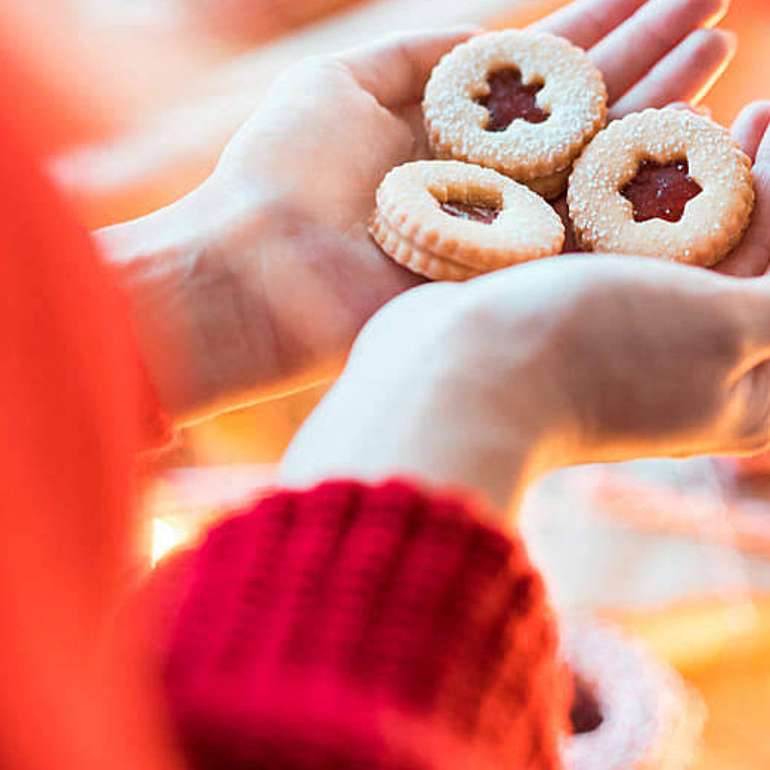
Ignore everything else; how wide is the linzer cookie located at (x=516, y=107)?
5.3 cm
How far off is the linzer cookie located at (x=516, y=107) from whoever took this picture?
60.0 cm
